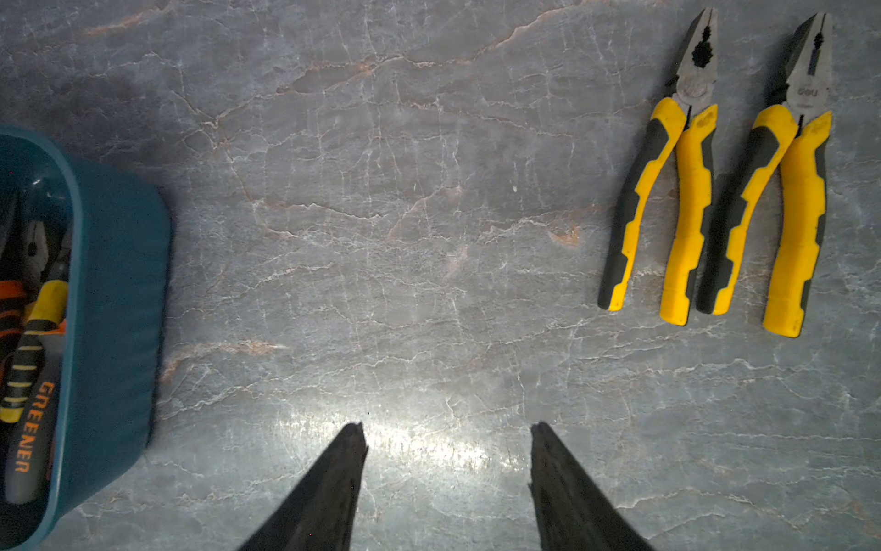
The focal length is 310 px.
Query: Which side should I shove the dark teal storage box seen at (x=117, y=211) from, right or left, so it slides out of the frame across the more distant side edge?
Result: Left.
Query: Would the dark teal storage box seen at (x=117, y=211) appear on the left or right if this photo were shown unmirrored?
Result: Left.
